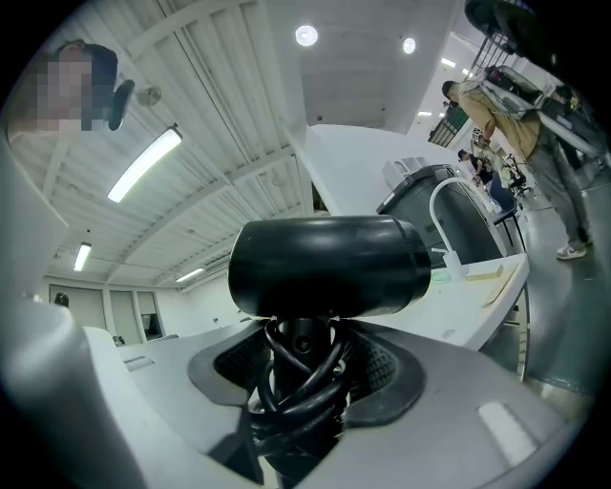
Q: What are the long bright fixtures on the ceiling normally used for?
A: Lighting the room
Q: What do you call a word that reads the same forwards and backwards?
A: A palindrome
Q: Depth estimate for the spot at pixel <377, 151>, please. I need it in centimetres. Just the number.
A: 236
Q: Depth ordering question: the point at <330, 264> in front of the spot at pixel <247, 188> relative to the camera? (yes/no)
A: Yes.
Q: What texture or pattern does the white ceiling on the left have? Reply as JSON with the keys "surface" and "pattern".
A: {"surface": "ceiling", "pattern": "ribbed, with parallel ridges"}
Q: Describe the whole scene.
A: This is a fisheye view of a large indoor space with a white ribbed ceiling, seen from a camera on a robot or gripper. A black cylindrical device with coiled cables beneath it fills the middle, with pale gripper parts below. On the right, a person in a tan top leans over near a white table, with others further back, and part of the upper left is pixelated.
Q: From the camera's point of view, which is nearer: the spot at pixel <179, 215> or the spot at pixel <230, 237>?
A: spot at pixel <179, 215>
